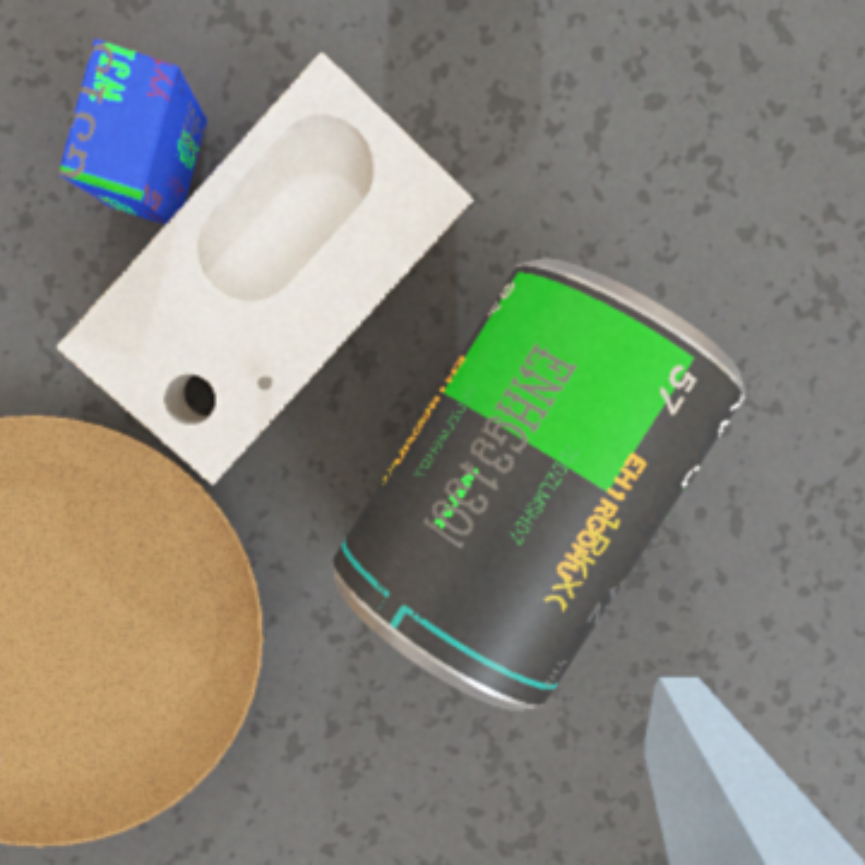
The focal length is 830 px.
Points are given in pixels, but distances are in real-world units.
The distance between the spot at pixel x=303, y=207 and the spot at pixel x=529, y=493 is 4in.
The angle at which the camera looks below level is 81 degrees.
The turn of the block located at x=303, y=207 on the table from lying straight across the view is 47 degrees.
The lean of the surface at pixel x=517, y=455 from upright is 64 degrees.
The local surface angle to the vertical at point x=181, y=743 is 68 degrees.
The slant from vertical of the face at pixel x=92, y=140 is 90 degrees.
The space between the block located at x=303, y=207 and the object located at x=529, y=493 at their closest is 1in.
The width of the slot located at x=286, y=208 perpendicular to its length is 1in.
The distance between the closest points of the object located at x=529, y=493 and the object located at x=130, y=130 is 4in.
